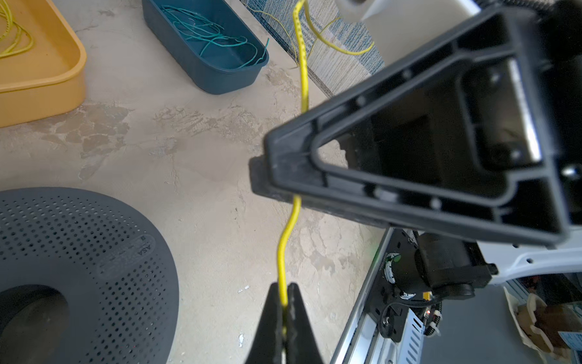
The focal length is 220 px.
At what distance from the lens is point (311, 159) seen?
0.061 metres

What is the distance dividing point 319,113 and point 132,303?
0.212 meters

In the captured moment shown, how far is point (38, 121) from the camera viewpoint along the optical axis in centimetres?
25.6

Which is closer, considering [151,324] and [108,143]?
[151,324]

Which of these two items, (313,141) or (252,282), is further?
(252,282)

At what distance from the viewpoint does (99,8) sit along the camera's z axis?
0.373 meters

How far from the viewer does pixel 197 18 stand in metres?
0.474

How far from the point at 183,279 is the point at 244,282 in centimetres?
7.5

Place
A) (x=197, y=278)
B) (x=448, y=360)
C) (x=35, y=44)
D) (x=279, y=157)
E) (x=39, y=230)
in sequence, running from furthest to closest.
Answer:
(x=448, y=360) > (x=35, y=44) > (x=197, y=278) > (x=39, y=230) > (x=279, y=157)

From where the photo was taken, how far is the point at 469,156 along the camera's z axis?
0.067 m

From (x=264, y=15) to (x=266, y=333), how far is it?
80.5 cm

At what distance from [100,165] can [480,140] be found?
0.360 meters

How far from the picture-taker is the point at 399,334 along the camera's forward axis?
363 millimetres

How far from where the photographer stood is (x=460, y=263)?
0.982 feet

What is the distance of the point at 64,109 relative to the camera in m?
0.263

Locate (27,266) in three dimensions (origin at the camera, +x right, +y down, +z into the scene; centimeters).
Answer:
(-19.5, 5.9, 16.0)

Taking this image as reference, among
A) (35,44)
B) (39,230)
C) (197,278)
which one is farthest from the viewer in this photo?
(35,44)

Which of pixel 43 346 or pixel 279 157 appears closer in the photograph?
pixel 279 157

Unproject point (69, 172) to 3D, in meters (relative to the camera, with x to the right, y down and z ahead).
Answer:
(-0.261, -0.010, 0.250)

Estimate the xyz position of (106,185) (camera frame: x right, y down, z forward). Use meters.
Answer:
(-0.227, 0.003, 0.263)

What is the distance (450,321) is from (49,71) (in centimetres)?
76.1

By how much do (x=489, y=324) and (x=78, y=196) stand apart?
72.8 centimetres

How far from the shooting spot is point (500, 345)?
47.0cm
